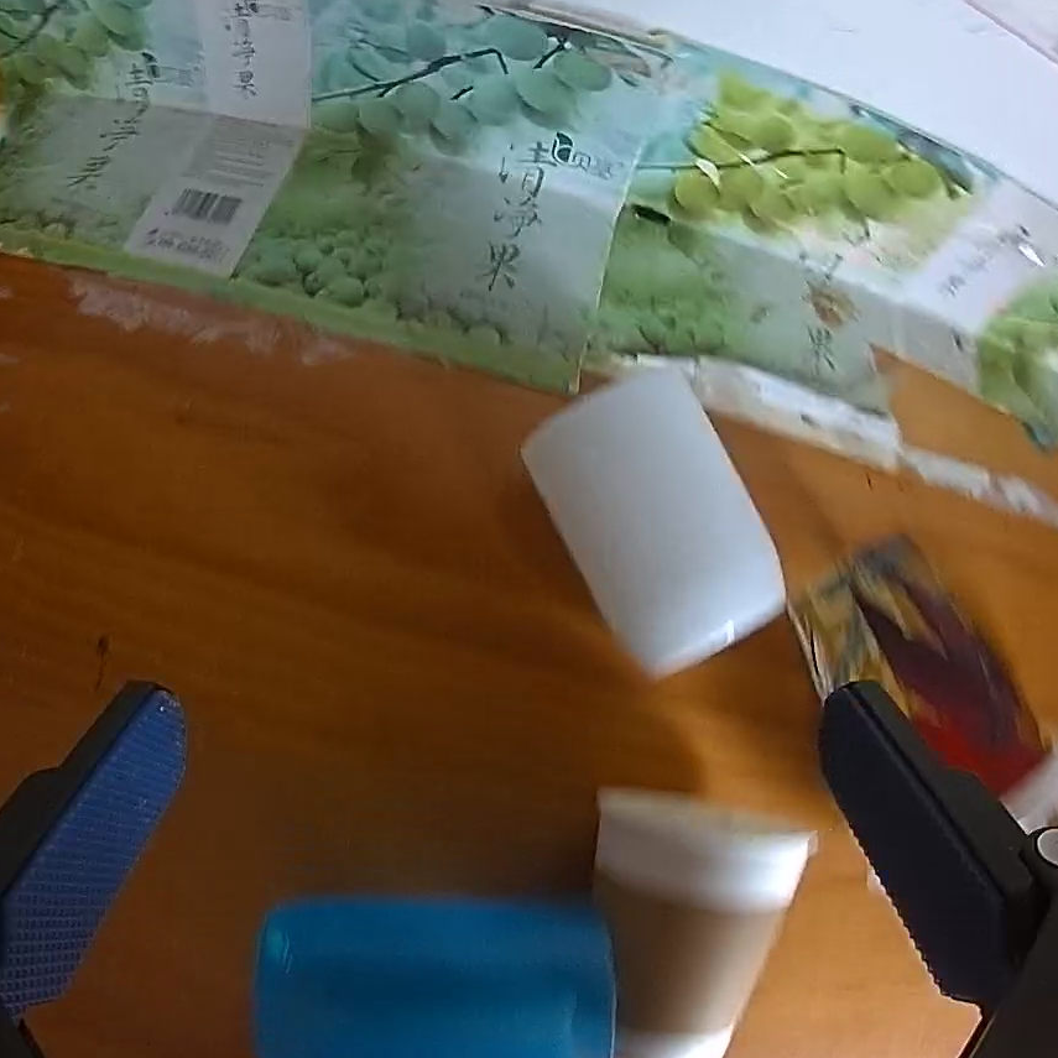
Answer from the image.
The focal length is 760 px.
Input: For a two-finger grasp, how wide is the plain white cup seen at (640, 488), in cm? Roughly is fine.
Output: 6 centimetres.
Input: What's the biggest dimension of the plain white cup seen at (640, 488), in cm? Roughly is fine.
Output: 9 centimetres.
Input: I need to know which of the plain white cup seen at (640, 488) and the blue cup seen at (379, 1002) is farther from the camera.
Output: The plain white cup.
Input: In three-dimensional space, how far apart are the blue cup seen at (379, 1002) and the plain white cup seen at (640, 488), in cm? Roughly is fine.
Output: 17 centimetres.
